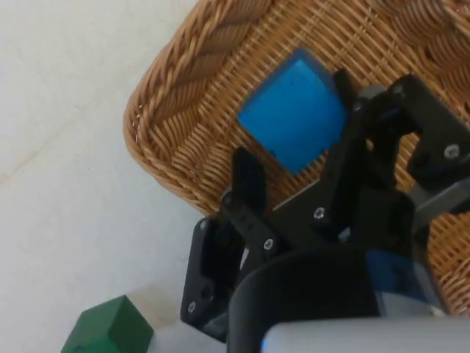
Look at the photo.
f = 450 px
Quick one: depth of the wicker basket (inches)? 11.7 inches
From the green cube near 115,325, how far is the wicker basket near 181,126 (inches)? 7.6 inches
